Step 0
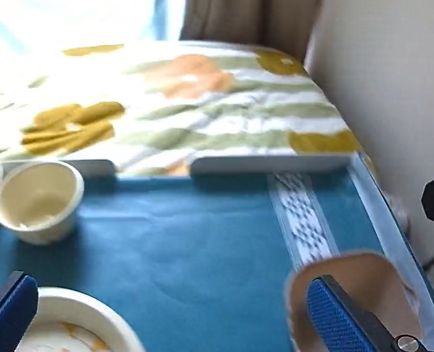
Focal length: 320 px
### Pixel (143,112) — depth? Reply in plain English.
The estimated depth of pixel (143,112) from the camera is 870 mm.

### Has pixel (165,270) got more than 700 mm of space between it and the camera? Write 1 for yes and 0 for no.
0

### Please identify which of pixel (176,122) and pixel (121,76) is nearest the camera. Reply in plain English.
Looking at pixel (176,122) and pixel (121,76), the camera sits closer to pixel (176,122).

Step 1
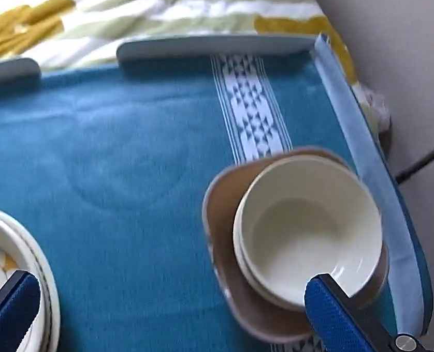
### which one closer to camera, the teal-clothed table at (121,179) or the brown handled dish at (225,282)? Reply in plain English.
Comparing the teal-clothed table at (121,179) with the brown handled dish at (225,282), the nearer to the camera is the brown handled dish.

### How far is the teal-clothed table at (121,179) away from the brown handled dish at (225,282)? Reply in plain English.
distance from the teal-clothed table at (121,179) to the brown handled dish at (225,282) is roughly 154 mm

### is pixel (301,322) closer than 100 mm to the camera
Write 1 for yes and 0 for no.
0

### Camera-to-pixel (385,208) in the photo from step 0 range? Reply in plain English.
The distance from the camera to pixel (385,208) in the photo from step 0 is 399 mm.

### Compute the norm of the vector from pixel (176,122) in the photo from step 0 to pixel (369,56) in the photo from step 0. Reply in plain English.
Pixel (176,122) in the photo from step 0 and pixel (369,56) in the photo from step 0 sit about 684 mm from each other.

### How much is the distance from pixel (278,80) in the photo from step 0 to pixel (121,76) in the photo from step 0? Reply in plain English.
The segment joining pixel (278,80) in the photo from step 0 and pixel (121,76) in the photo from step 0 has a length of 536 mm.

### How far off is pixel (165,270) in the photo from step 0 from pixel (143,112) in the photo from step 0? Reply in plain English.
The direct distance between pixel (143,112) in the photo from step 0 and pixel (165,270) in the photo from step 0 works out to 610 mm.

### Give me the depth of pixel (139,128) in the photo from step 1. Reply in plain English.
The picture puts pixel (139,128) in the photo from step 1 at a depth of 337 mm.

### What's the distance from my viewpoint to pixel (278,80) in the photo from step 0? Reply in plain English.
The camera is separated from pixel (278,80) in the photo from step 0 by 1069 mm.

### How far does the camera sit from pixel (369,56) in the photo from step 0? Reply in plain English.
The camera sees pixel (369,56) in the photo from step 0 at a depth of 933 mm.

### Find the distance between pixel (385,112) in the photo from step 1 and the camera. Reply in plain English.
Along the camera's viewing axis, pixel (385,112) in the photo from step 1 is 763 mm out.

